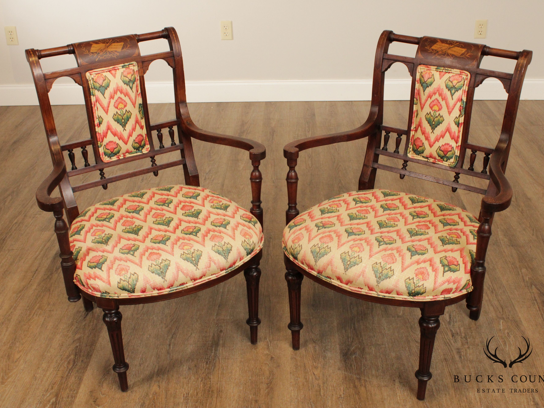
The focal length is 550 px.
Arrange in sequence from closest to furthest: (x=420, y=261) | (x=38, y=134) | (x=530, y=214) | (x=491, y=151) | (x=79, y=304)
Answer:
1. (x=420, y=261)
2. (x=491, y=151)
3. (x=79, y=304)
4. (x=530, y=214)
5. (x=38, y=134)

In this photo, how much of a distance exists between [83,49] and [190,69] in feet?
7.14

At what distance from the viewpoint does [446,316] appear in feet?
5.89

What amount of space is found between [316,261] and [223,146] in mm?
1928

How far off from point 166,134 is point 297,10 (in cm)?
121

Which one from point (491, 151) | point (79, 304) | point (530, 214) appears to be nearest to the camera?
point (491, 151)

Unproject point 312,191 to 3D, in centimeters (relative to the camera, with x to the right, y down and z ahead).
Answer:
(19, -6, 261)

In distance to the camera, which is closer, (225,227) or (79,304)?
(225,227)

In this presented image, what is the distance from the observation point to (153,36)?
5.71ft

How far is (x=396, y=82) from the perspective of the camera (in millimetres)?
3721

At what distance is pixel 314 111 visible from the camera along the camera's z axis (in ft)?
11.8

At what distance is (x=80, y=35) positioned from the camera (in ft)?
12.0

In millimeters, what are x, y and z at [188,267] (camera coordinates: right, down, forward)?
(-213, 160, 1395)

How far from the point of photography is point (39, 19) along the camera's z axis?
3622mm

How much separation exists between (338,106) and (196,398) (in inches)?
101

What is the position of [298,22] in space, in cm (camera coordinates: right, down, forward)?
(17, -119, 361)

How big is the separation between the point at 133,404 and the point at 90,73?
0.96m

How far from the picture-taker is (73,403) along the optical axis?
150cm

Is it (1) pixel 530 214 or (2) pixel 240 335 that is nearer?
(2) pixel 240 335

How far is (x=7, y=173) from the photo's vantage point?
285 centimetres

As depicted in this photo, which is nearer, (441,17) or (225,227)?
(225,227)

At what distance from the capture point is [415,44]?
177 centimetres

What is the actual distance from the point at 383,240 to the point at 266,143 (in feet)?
5.96
